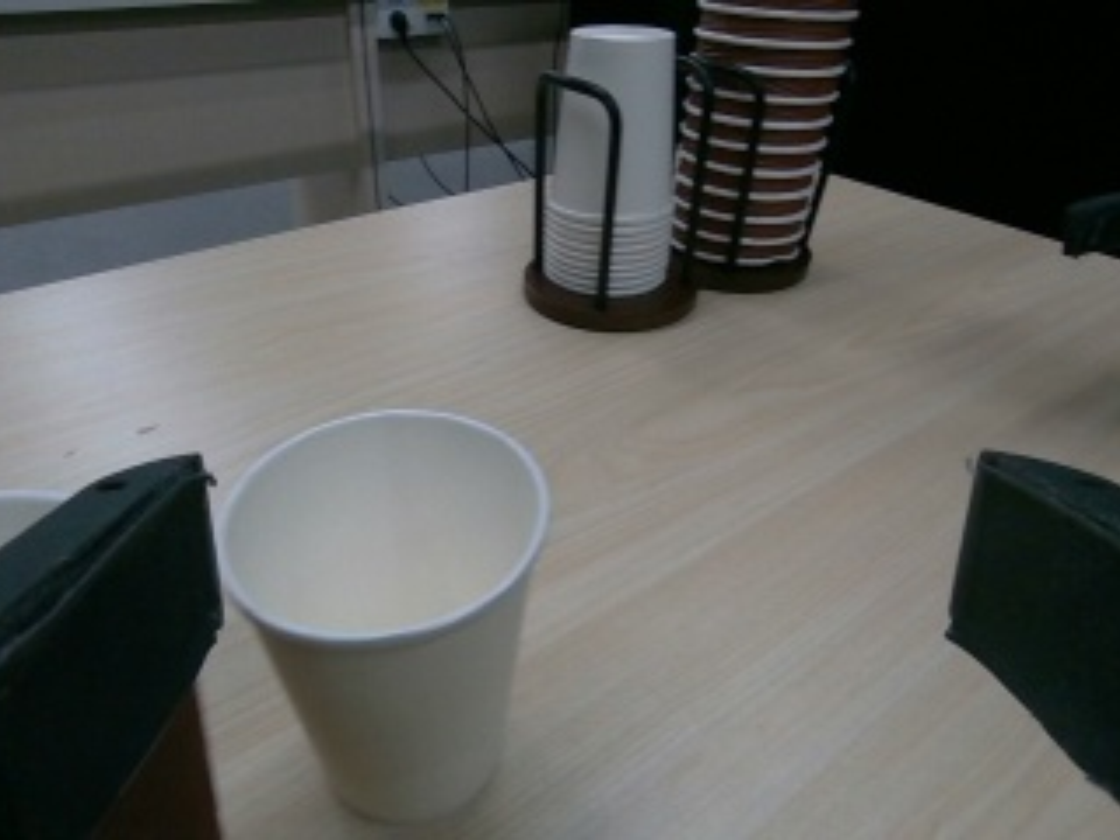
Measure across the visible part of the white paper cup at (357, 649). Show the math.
Actual span ≈ 9.5 cm
Endpoints: (331, 781), (405, 411)
Span in the image = √((405 - 331)² + (781 - 411)²) = 377 px
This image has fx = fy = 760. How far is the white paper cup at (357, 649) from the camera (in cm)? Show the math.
Depth = focal length · actual span / span in the image = 760 · 9.5 / 377 = 19.2 cm
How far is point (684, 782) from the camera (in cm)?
21.0
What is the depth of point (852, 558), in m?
0.29
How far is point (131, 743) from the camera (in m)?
0.07
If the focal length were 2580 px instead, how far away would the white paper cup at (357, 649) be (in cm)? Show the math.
Depth = focal length · actual span / span in the image = 2580 · 9.5 / 377 = 65.0 cm
